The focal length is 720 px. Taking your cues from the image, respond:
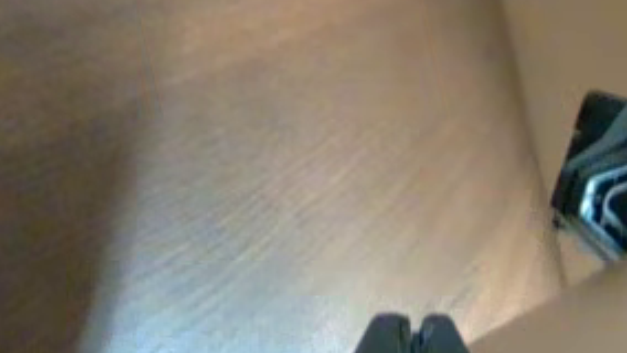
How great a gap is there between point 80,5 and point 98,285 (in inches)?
4.38

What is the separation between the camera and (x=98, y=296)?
0.962ft

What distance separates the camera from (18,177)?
26.9 centimetres

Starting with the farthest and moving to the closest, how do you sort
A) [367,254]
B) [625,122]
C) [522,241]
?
[522,241] → [367,254] → [625,122]

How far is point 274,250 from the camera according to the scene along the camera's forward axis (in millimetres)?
395

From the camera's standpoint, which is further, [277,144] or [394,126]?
[394,126]

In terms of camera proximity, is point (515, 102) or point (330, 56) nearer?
point (330, 56)

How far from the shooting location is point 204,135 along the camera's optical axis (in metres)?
0.358

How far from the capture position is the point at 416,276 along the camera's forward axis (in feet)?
1.809

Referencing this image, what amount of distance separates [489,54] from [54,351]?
0.659 m

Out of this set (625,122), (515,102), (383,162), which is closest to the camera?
(625,122)

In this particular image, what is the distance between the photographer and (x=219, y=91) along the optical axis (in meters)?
0.372

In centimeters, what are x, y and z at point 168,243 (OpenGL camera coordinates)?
(-6.1, -2.8, -32.9)

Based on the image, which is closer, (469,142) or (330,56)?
(330,56)

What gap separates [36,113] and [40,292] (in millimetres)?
64

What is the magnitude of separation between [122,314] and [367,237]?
220mm

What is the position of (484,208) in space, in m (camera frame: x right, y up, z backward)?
(0.174, -0.033, -0.718)

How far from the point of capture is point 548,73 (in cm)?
95.5

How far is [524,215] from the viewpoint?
855 millimetres

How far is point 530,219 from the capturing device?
875mm

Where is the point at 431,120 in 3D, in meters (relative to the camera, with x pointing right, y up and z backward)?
(0.105, 0.050, -0.628)

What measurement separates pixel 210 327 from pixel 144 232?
58 millimetres

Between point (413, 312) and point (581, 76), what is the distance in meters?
0.546
